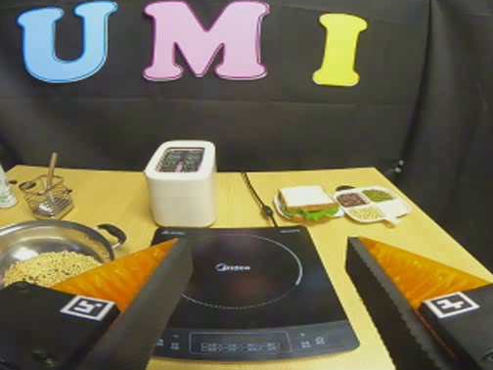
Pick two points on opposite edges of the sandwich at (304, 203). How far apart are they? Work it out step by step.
True size ≈ 12.1 cm
Opposite edges: (279, 203), (336, 203)
Apparent size = 336 − 279 = 57 px
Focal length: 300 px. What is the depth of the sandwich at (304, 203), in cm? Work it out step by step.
Distance from the camera = focal length × true size ÷ apparent size = 300 × 12.1 ÷ 57 = 63.7 cm
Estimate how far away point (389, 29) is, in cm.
94.4
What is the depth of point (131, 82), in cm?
87.4
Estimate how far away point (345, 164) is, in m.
1.12
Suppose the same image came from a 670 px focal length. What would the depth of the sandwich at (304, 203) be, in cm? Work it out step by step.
Distance from the camera = focal length × true size ÷ apparent size = 670 × 12.1 ÷ 57 = 142.2 cm
